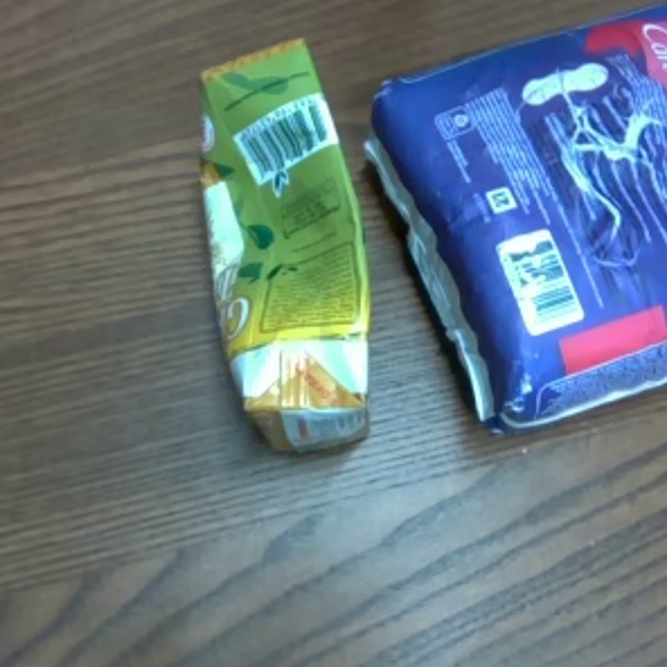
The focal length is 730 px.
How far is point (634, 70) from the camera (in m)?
0.25
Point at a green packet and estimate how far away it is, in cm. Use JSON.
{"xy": [282, 212], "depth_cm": 24.0}
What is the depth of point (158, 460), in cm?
26.9
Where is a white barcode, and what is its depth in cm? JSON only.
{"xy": [532, 262], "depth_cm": 23.6}
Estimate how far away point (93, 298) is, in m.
0.28
